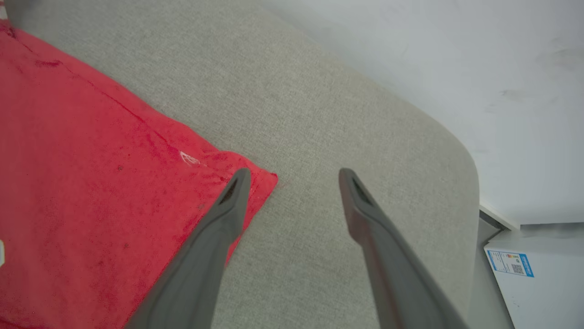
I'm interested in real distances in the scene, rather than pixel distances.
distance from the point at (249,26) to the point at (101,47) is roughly 0.16m
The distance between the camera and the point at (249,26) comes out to 0.28m.
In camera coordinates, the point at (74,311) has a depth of 0.15m.
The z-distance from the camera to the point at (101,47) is 0.21m.
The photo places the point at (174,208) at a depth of 0.18m.
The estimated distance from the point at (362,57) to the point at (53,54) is 0.46m.
